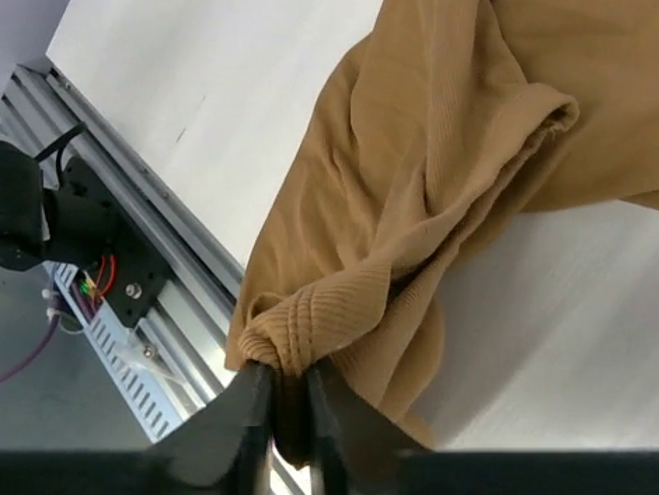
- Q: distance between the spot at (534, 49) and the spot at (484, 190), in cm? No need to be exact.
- 9 cm
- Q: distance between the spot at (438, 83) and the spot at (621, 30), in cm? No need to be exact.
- 9 cm
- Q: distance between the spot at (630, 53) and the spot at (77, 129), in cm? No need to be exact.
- 46 cm
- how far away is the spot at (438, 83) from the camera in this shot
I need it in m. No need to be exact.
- 0.28 m
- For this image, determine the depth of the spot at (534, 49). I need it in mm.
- 299 mm
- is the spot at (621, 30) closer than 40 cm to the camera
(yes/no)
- yes
